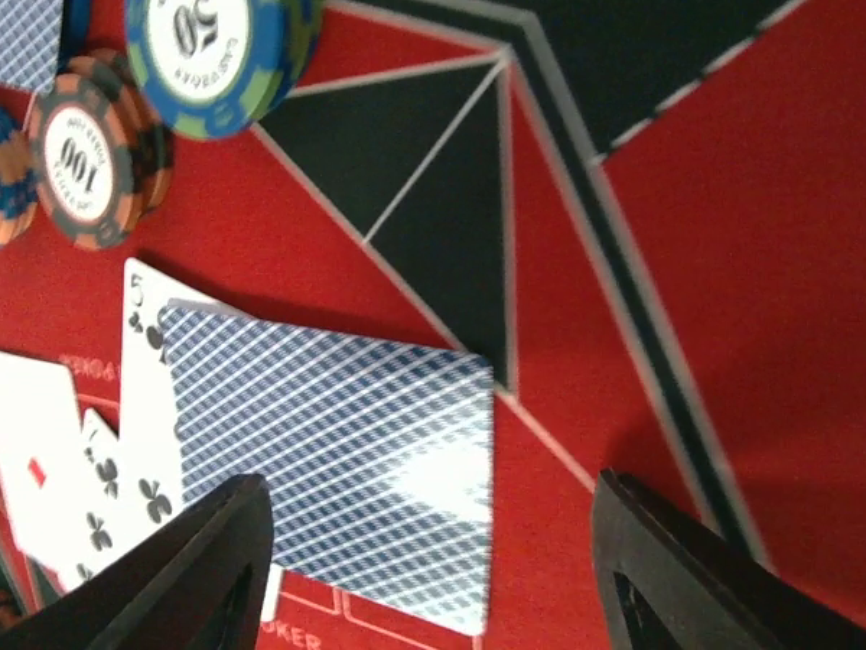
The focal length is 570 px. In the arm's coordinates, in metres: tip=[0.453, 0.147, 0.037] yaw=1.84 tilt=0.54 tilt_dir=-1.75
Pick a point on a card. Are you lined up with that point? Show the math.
Card: at (25, 393)
Going straight down, the gripper lands at: (468, 467)
Gap right in the image ≈ -0.164 m
Gap up in the image ≈ -0.017 m, ignoring height (the point only appears above the landing spot because of the viewpoint)
Image right, in the arm's axes = (cos(yaw), sin(yaw)) = (cos(1.84), sin(1.84)) = (-0.266, 0.964)
Image up, in the arm's axes = (-sin(yaw), cos(yaw)) = (-0.964, -0.266)
Move = gap right × image right + gap up × image up = -0.164 × (-0.266, 0.964) + (-0.017) × (-0.964, -0.266) = (0.060, -0.154) m
New position = tip + move = (0.453, 0.147) + (0.060, -0.154) = (0.513, -0.007) m
Distance to move = √(0.060² + (-0.154)²) = 0.165 m
Lined up (within 0.02 m)? 0.165 ≥ 0.02, so no
